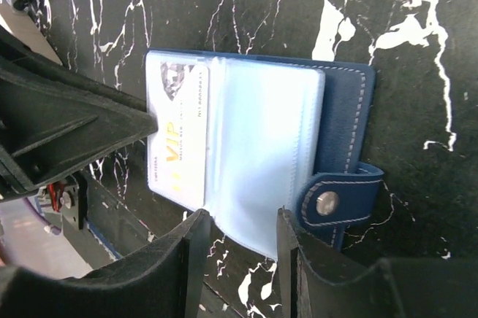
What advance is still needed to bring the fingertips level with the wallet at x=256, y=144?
3.0 cm
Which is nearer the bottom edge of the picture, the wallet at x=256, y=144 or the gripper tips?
the gripper tips
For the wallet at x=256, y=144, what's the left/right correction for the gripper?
right 0.7 cm
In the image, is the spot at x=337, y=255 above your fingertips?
no
